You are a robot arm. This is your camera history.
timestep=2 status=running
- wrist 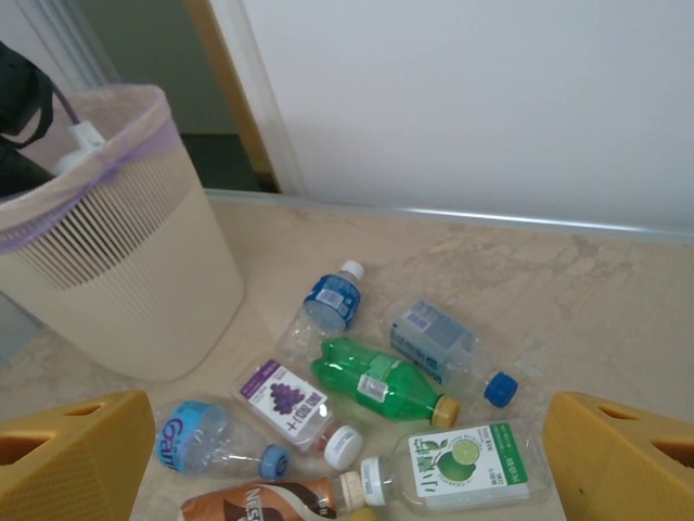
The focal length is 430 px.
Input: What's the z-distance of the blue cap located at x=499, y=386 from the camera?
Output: about 41.5 centimetres
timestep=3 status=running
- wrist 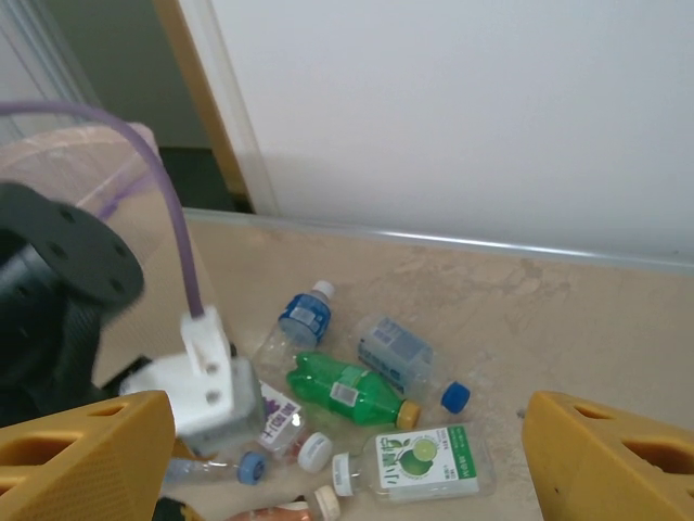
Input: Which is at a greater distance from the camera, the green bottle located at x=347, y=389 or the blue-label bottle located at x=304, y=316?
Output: the blue-label bottle
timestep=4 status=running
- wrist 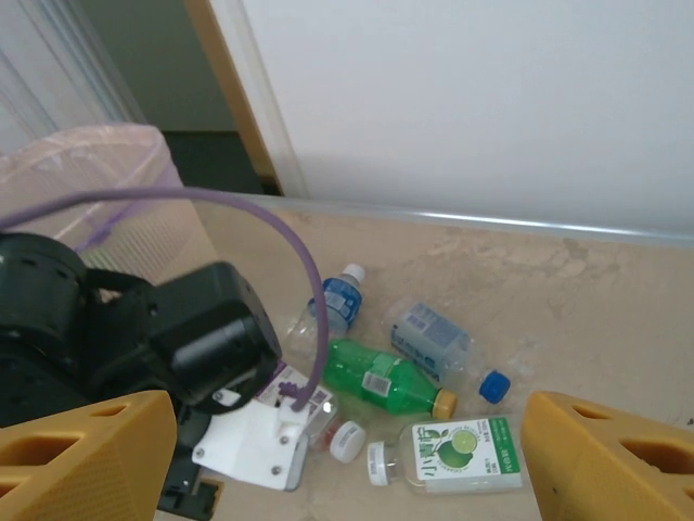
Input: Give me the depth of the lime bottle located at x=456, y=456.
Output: about 40.1 centimetres
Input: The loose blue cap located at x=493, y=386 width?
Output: about 2.7 centimetres
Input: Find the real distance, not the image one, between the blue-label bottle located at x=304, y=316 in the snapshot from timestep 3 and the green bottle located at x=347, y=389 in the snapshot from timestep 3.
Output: about 12.8 centimetres
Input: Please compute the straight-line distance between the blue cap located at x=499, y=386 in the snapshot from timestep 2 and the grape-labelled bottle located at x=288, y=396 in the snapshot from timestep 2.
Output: about 21.7 centimetres
